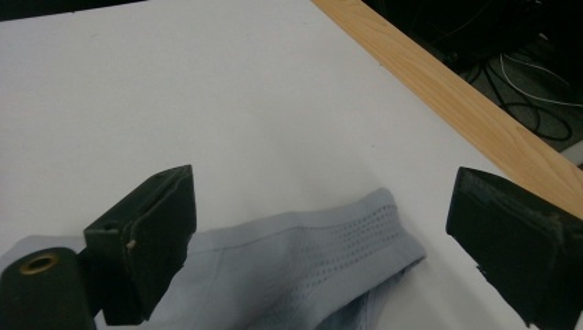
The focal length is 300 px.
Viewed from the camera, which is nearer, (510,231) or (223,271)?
(510,231)

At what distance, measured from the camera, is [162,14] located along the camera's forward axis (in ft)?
1.048

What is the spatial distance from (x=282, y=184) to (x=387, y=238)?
78mm

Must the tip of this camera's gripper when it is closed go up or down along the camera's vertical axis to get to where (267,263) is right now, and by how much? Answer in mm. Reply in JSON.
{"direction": "down", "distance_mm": 39}

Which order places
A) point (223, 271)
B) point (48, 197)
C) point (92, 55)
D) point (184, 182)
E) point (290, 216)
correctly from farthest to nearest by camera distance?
point (92, 55)
point (48, 197)
point (290, 216)
point (223, 271)
point (184, 182)

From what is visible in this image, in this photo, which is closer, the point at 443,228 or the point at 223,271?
the point at 223,271

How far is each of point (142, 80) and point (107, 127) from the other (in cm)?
5.6

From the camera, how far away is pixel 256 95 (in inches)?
10.20

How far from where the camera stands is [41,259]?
6.0 centimetres

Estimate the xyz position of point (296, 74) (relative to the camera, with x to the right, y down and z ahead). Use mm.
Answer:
(5, -85, 282)

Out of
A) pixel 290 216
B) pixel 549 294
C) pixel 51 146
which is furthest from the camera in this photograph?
pixel 51 146

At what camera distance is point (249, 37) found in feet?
1.018

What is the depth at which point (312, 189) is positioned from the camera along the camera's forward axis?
0.209m

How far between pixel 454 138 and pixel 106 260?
0.870 ft

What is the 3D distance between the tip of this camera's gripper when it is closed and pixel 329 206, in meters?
0.094

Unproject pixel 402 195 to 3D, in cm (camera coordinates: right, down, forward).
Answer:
(8.0, 2.2, 21.4)

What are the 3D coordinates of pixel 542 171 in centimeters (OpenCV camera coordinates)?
(22.7, 0.6, 26.8)

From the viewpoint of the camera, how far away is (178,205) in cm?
8.1

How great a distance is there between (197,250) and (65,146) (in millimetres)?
146

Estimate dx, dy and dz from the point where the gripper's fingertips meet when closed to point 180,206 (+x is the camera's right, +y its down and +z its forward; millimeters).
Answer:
(-39, 5, -30)

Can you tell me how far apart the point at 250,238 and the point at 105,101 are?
182 mm

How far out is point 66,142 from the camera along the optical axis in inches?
8.29

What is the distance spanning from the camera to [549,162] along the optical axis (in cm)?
27.5

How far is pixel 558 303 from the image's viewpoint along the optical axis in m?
0.062

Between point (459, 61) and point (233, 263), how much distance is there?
1.585 metres

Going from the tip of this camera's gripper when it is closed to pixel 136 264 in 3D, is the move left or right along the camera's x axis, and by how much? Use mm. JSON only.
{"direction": "left", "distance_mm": 41}

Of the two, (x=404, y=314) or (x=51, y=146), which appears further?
(x=51, y=146)
